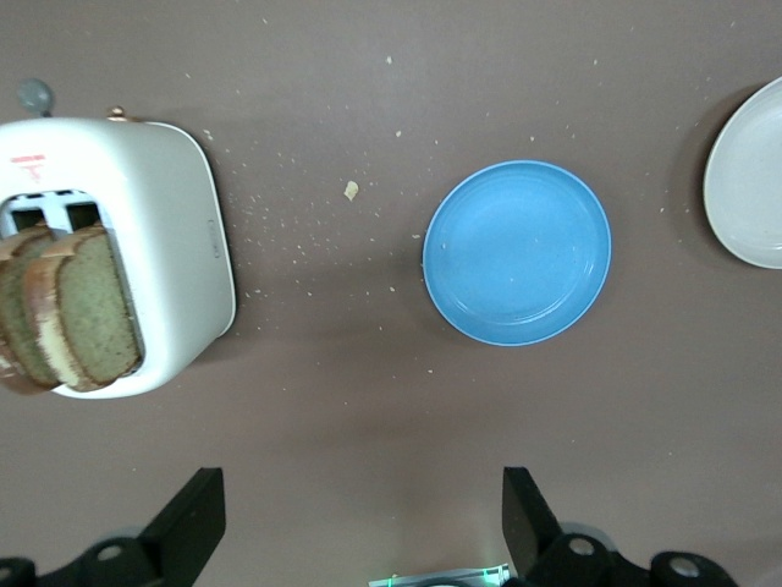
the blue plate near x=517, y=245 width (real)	20cm
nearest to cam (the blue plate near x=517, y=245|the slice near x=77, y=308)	the slice
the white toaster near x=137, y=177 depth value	35cm
